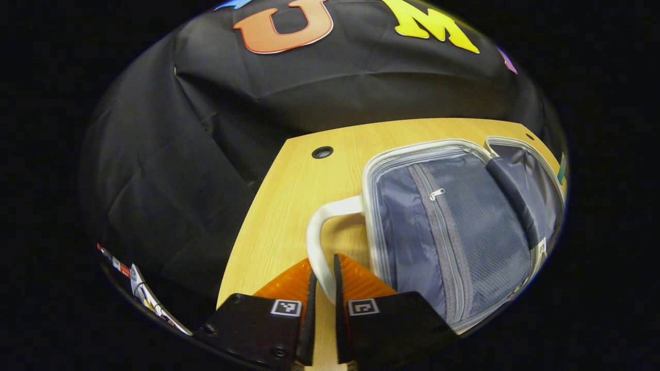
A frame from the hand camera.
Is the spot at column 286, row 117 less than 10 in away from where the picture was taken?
No
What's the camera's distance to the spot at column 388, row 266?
About 14.2 cm
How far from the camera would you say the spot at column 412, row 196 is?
About 20.2 cm
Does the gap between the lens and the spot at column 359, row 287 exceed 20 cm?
No
